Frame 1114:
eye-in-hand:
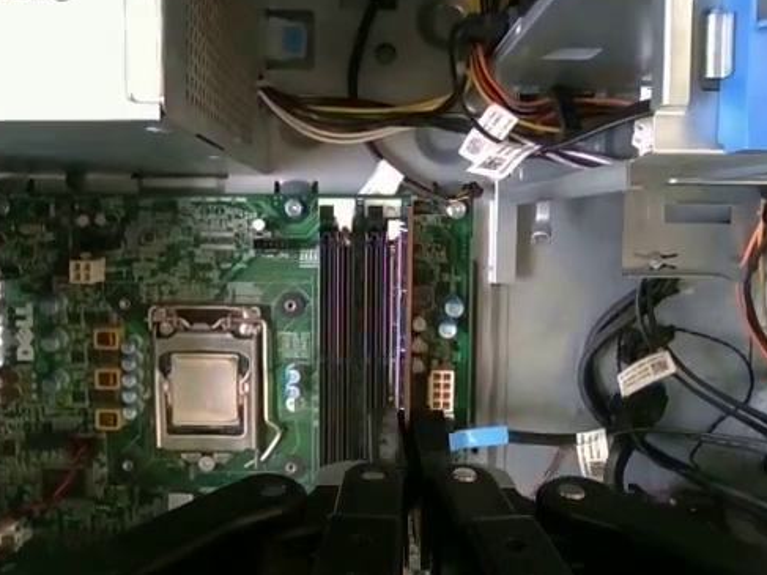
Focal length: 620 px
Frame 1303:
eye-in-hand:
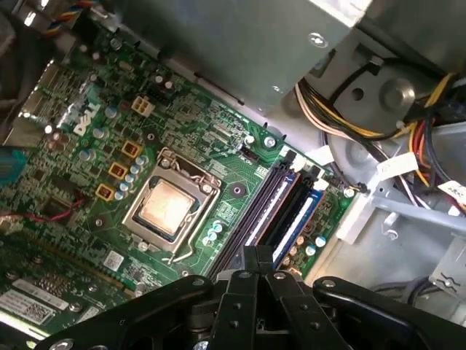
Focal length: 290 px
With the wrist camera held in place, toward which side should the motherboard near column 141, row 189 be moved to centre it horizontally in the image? right
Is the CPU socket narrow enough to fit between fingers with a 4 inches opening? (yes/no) yes
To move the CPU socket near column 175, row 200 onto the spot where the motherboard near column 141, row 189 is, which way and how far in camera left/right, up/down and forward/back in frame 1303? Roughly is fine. 1 inch left / 0 inches up / 0 inches back
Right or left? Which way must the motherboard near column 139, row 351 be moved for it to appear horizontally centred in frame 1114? right
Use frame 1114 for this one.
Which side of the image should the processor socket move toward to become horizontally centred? right
